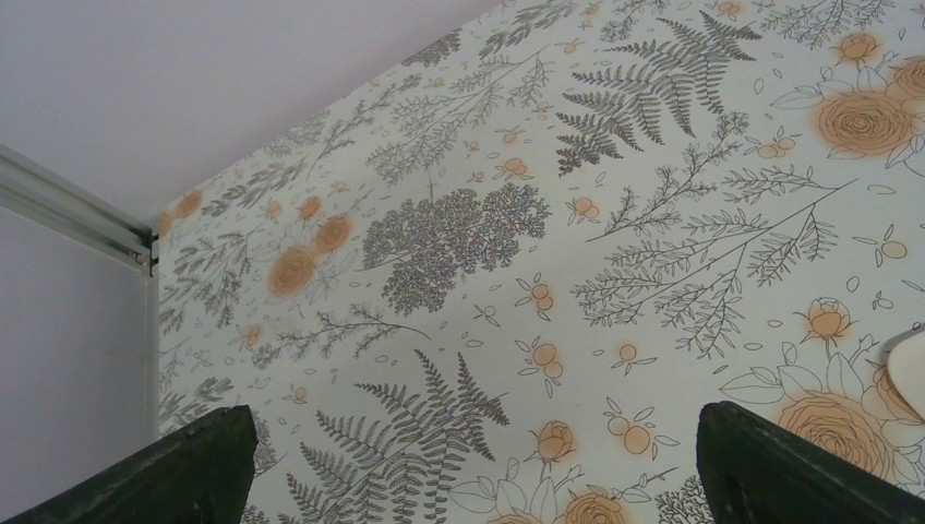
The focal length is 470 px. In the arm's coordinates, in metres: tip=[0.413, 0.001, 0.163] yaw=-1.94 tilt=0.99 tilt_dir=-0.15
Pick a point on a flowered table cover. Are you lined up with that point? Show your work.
Flowered table cover: at (579, 237)
Going straight down, the gripper lands at: (580, 487)
Gap right in the image ≈ 0.017 m
Gap up in the image ≈ 0.133 m
Image right, in the arm's axes = (cos(yaw), sin(yaw)) = (cos(-1.94), sin(-1.94)) = (-0.361, -0.933)
Image up, in the arm's axes = (-sin(yaw), cos(yaw)) = (0.933, -0.361)
Move = gap right * image right + gap up * image up = 0.017 * (-0.361, -0.933) + 0.133 * (0.933, -0.361) = (0.118, -0.064) m
New position = tip + move = (0.413, 0.001) + (0.118, -0.064) = (0.531, -0.063) m
Length of the move = sqrt(0.118^2 + (-0.064)^2) = 0.134 m
Lined up (within 0.02 m)? 0.134 >= 0.02, so no
